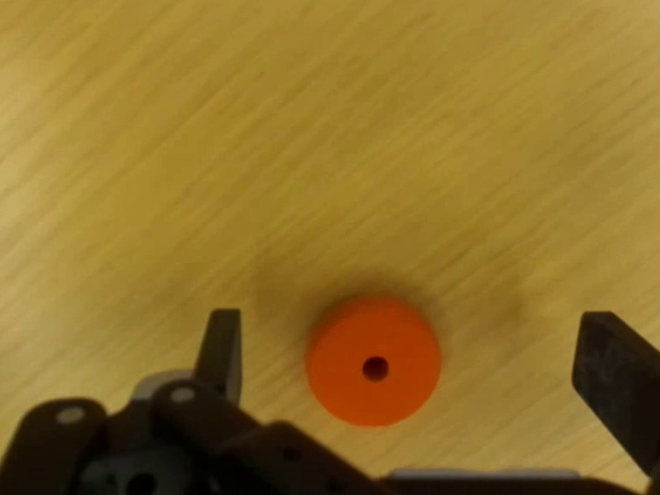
> Do you have the orange circle in sight?
Yep.
